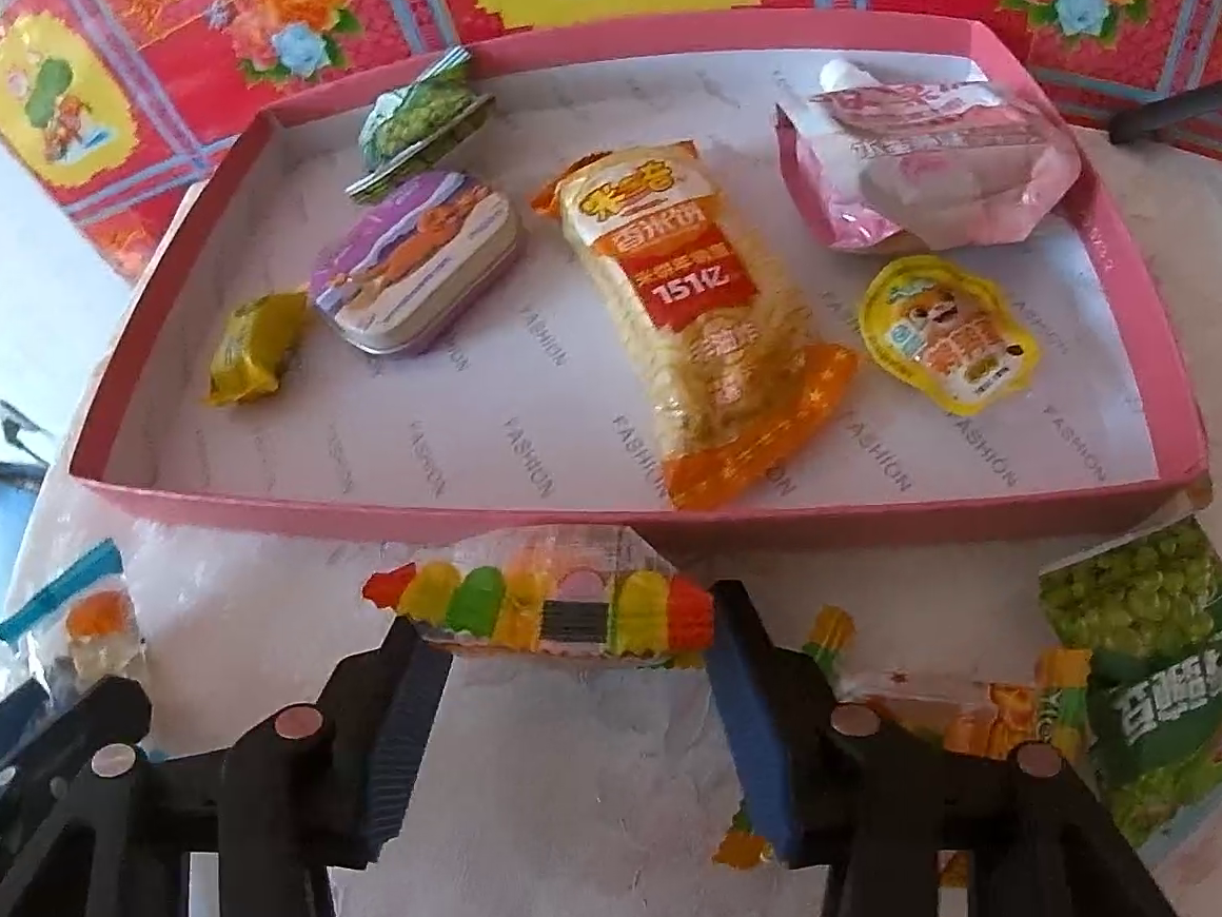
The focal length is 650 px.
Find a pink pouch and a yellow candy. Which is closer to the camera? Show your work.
Pink pouch: pixel (915, 168), depth ≈ 12.2 cm
Yellow candy: pixel (435, 581), depth ≈ 9.5 cm
Compare the depths: 9.5 < 12.2
Closer: yellow candy
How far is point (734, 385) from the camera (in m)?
0.132
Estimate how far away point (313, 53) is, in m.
0.212
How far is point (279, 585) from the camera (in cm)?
15.0
